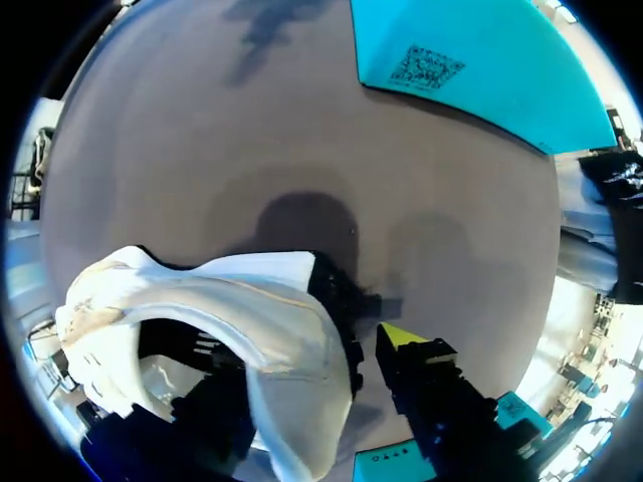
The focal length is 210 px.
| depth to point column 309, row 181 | 14 centimeters |
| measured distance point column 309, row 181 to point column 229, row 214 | 6 centimeters |
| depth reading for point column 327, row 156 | 14 centimeters |
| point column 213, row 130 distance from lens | 12 centimeters |
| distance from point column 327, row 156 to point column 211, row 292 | 11 centimeters |
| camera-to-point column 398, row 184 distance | 15 centimeters |
